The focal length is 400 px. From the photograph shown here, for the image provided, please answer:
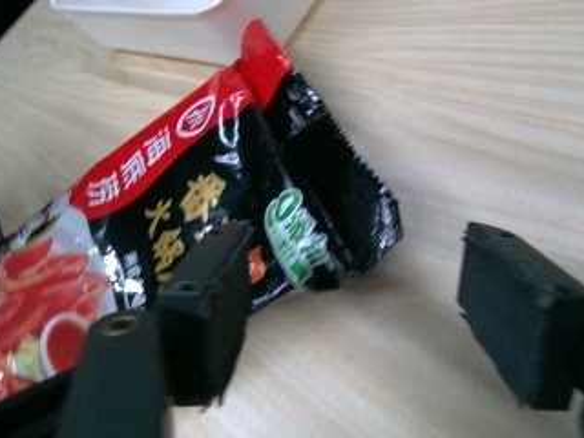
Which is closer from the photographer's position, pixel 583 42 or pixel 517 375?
pixel 517 375

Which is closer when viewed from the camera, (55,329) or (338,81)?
(55,329)

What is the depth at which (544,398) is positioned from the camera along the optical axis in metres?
0.070

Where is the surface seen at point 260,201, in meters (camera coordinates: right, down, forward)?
(-0.013, -0.007, 0.161)

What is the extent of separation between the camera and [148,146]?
0.206 metres

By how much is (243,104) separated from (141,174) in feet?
0.216

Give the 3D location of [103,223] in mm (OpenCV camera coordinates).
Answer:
(-93, 2, 202)

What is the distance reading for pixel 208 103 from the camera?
191mm

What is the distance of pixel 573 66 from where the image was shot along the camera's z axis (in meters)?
0.152

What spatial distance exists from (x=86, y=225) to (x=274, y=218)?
109 millimetres

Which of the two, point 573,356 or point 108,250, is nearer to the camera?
point 573,356

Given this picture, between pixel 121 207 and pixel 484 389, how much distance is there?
0.177 m

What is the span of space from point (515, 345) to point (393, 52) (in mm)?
169

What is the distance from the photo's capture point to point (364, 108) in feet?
0.636

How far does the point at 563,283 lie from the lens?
0.066 m

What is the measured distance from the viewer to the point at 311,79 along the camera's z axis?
0.221m

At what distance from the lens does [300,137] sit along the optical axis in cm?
16.3

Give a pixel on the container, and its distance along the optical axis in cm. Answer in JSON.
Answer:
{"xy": [187, 28], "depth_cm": 22.8}
